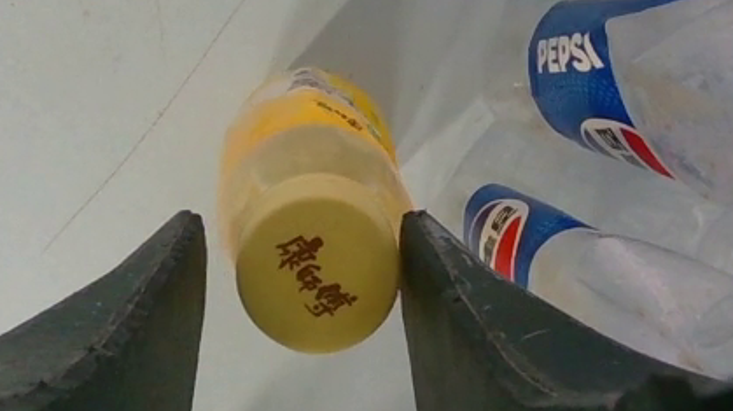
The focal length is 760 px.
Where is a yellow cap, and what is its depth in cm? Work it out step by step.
Position in the image: (315, 252)
Endpoints: (316, 175), (316, 352)
Apparent span = 352 - 175 = 177 px
Physical span ≈ 3.4 cm
Depth = focal length · physical span / apparent span = 760 · 3.4 / 177 = 14.6 cm
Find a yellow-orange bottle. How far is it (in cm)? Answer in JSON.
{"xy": [315, 202], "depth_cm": 13.6}
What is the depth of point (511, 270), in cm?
22.9
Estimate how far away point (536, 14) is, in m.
0.35
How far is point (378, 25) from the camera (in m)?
0.35
